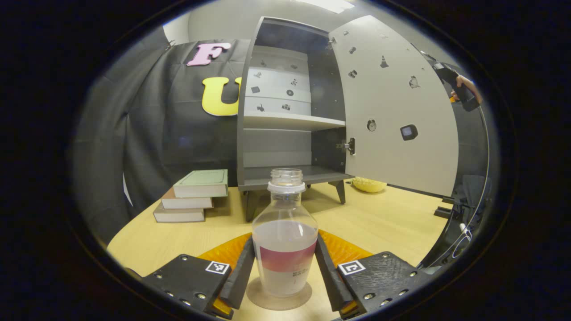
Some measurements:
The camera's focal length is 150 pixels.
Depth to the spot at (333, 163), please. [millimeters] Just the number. 557
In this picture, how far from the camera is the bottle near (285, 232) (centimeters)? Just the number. 10.0
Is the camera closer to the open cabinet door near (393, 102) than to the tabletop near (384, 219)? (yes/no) yes
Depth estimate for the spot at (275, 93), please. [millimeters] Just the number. 640
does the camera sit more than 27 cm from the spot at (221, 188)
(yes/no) yes
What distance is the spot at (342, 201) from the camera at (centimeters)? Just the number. 51.4
